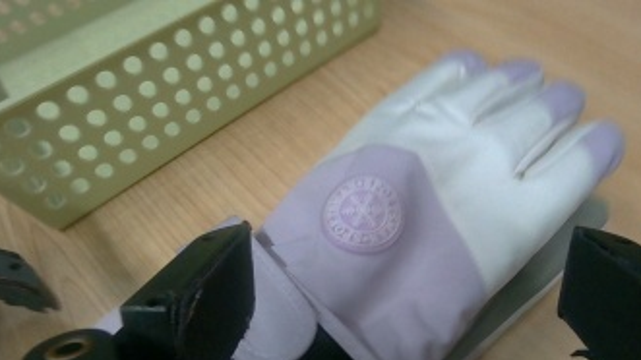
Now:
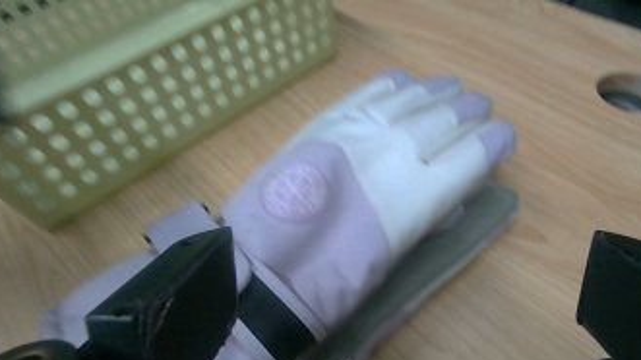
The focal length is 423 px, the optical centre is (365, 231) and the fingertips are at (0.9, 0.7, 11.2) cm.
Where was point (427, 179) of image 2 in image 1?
[522, 197]
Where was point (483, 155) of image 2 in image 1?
[589, 167]
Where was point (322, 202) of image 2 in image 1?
[397, 227]
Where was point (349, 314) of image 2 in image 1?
out of view
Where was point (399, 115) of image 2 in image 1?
[481, 111]
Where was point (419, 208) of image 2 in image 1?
[516, 236]
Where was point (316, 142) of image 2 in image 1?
[384, 146]
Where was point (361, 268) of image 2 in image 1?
[450, 315]
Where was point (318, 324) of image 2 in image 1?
out of view
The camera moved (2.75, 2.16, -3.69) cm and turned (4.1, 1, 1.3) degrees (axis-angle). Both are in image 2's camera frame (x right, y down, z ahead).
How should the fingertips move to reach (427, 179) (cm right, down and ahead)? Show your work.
In image 1: (522, 197)
Lens distortion: small
Without the rotation = (522, 197) rotated by (-4.1, -1, -1.3) degrees = (513, 224)
Parallax in x = 513 - 427 = 86 px
Pixels from centre = 513 - 365 = 148 px
Depth = (focal length * move right - pixels from centre * move ahead) / parallax = (423 * 2.75 - 148 * (-3.69)) / 86 = (1163.25 - (-546.12)) / 86 = 1709.37 / 86 = 19.9 cm
Right of the camera = (x - centre x) * depth / focal length = (427 - 365) * 19.9 / 423 = 2.9 cm
Down from the camera = (y - centre y) * depth / focal length = (179 - 231) * 19.9 / 423 = -2.4 cm
Offset = (right, down, depth) - fingertips = (2.9, -2.4, 19.9) - (0.9, 0.7, 11.2) = (2.0, -3.1, 8.7) cm
Between the fingers? no
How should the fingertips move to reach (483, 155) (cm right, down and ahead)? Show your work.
In image 1: (589, 167)
Lens distortion: small
Without the rotation = (589, 167) rotated by (-4.1, -1, -1.3) degrees = (577, 193)
Parallax in x = 577 - 483 = 94 px
Pixels from centre = 577 - 365 = 212 px
Depth = (focal length * move right - pixels from centre * move ahead) / parallax = (423 * 2.75 - 212 * (-3.69)) / 94 = (1163.25 - (-782.28)) / 94 = 1945.53 / 94 = 20.7 cm
Right of the camera = (x - centre x) * depth / focal length = (483 - 365) * 20.7 / 423 = 5.8 cm
Down from the camera = (y - centre y) * depth / focal length = (155 - 231) * 20.7 / 423 = -3.7 cm
Offset = (right, down, depth) - fingertips = (5.8, -3.7, 20.7) - (0.9, 0.7, 11.2) = (4.9, -4.4, 9.5) cm
Between the fingers? no
